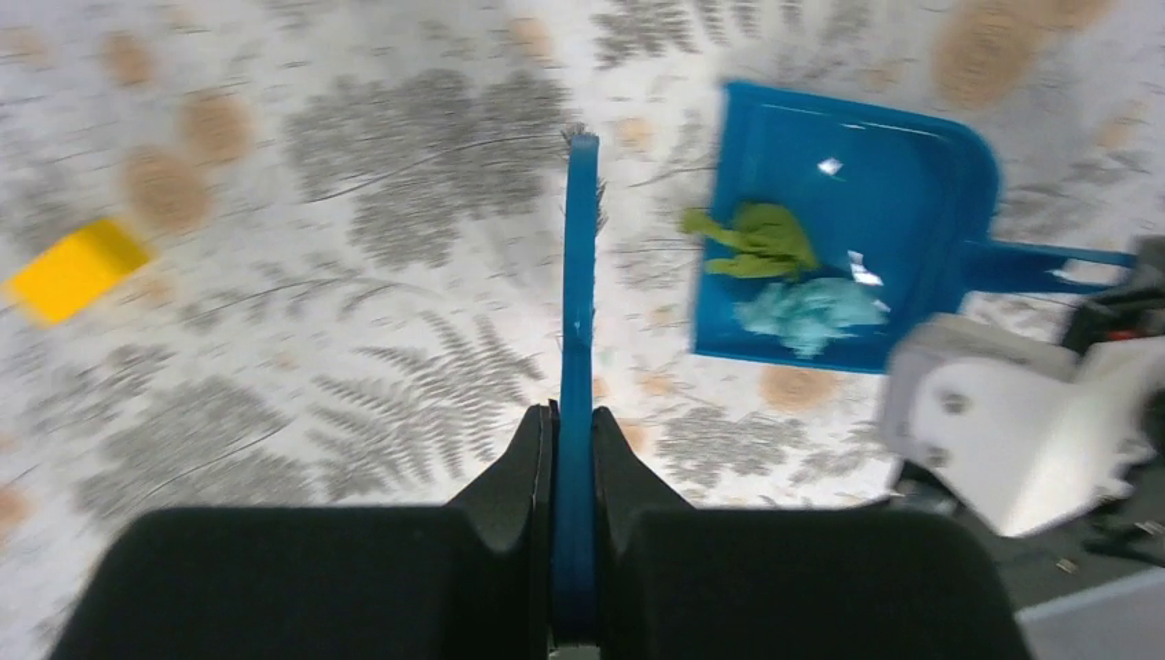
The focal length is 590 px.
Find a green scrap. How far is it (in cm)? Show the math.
Location: (765, 237)
Edges: (750, 204), (750, 277)
Size in pixels = 277 - 204 = 73 px
Physical size ≈ 3.4 cm
Depth = focal length × physical size / size in pixels = 590 × 3.4 / 73 = 27.5 cm
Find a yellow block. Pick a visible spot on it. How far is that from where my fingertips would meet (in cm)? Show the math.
Where the fingertips would meet: pixel (576, 411), depth ≈ 14.9 cm
Yellow block: pixel (95, 257), depth ≈ 25.3 cm
Forward = object depth - fingertip depth = 25.3 - 14.9 = 10.4 cm
Right of the fingertips ≈ -21.0 cm
Down from the fingertips ≈ -5.3 cm
Total distance = √(forward² + right² + down²) = √(10.4² + (-21.0)² + (-5.3)²) = 24.0 cm
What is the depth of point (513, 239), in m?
0.283
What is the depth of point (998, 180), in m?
0.268
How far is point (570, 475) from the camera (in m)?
0.101
